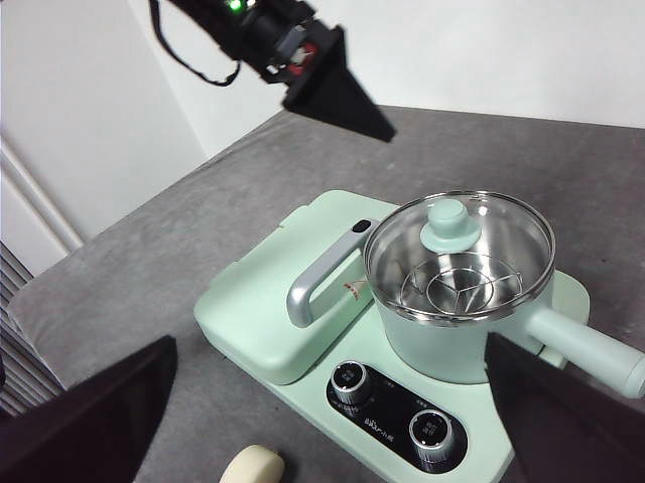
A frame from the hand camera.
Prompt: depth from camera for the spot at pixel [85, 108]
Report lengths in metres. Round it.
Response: 1.3 m.

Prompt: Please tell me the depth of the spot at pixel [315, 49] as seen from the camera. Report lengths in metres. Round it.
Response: 0.3 m.

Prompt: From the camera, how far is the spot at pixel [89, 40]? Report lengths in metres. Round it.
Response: 1.3 m.

